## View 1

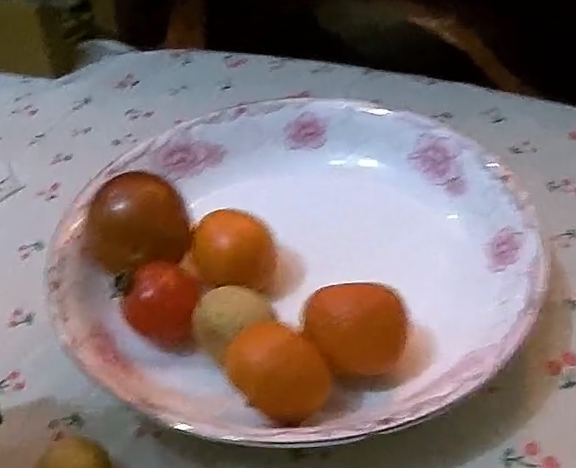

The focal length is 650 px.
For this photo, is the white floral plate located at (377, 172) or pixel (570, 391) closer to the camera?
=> pixel (570, 391)
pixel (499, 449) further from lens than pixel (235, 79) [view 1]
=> no
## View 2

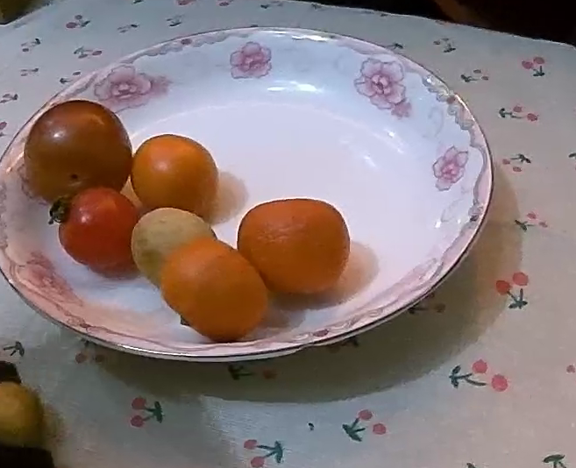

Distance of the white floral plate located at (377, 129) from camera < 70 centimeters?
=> yes
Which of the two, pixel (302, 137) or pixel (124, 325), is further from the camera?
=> pixel (302, 137)
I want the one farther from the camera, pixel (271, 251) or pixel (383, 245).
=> pixel (383, 245)
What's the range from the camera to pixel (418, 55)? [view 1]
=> roughly 43.1 centimeters
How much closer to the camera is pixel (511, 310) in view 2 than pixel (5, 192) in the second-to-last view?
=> 10.7 centimeters
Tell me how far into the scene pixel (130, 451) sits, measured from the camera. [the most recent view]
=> roughly 18.6 centimeters
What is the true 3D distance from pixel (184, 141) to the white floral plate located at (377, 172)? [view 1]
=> roughly 8.8 centimeters
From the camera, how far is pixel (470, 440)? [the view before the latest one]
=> roughly 20.2 centimeters
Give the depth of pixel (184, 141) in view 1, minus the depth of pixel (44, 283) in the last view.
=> 9.2 centimeters
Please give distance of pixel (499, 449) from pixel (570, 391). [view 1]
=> roughly 3.9 centimeters
